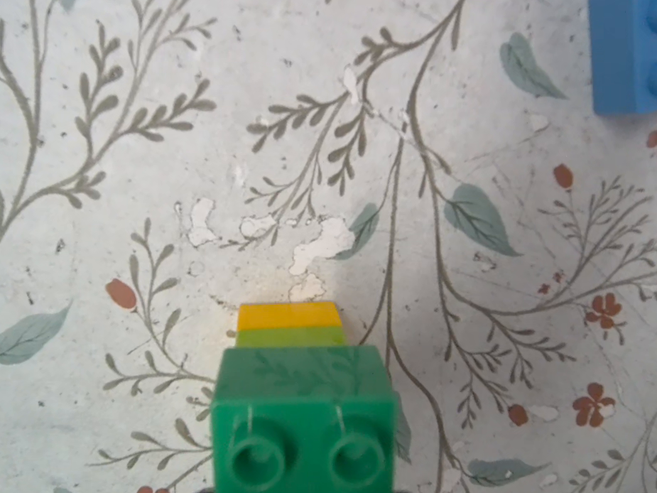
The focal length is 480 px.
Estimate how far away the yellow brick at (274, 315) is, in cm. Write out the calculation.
Real size ~ 3.2 cm
Opposite edges: (239, 317), (338, 313)
Apparent size = sqrt((338 - 239)**2 + (317 - 313)**2) = 99 px
Distance = focal length * real size / apparent size = 480 * 3.2 / 99 = 15.5 cm
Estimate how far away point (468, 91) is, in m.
0.149
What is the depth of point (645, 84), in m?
0.135
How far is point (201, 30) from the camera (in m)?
0.138
